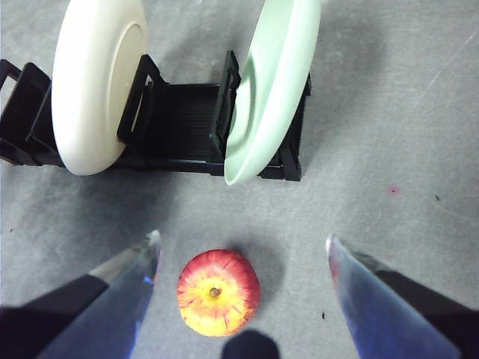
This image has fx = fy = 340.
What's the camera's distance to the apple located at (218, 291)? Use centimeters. 28.0 centimeters or so.
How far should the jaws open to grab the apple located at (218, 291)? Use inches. I'd say 2.8 inches.
